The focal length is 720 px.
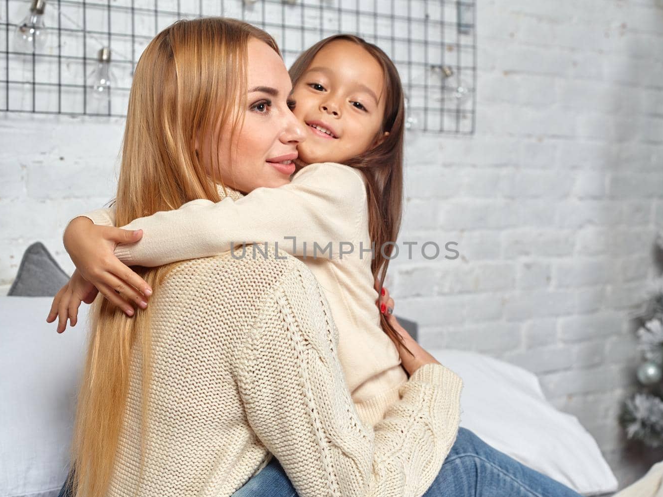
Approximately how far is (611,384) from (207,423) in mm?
1955

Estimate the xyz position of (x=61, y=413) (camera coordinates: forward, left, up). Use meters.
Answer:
(1.17, 0.43, -0.27)

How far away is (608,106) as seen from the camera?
2.28 m

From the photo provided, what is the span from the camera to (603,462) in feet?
4.98

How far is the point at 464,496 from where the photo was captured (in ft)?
3.33

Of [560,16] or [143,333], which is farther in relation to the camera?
[560,16]

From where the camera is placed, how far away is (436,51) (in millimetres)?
1997

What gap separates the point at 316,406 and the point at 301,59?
79cm

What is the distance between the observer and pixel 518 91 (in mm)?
2122

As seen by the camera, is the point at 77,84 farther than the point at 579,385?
No

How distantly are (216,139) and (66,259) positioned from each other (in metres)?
0.85

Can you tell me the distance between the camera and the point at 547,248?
7.39ft

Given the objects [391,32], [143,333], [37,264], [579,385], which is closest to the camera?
[143,333]

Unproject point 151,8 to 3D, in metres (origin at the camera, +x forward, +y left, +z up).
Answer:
(1.65, 0.41, 0.55)

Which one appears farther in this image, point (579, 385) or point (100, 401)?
point (579, 385)

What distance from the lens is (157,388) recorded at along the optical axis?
2.75 feet

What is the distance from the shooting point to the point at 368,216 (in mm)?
1238

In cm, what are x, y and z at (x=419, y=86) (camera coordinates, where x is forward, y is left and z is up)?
(196, -24, 44)

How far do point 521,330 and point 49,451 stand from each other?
1.50 metres

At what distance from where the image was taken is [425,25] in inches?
77.6

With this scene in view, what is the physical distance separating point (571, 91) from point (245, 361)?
1757 mm

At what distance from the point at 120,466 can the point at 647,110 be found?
207cm

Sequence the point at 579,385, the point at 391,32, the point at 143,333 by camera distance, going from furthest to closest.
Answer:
the point at 579,385 > the point at 391,32 > the point at 143,333
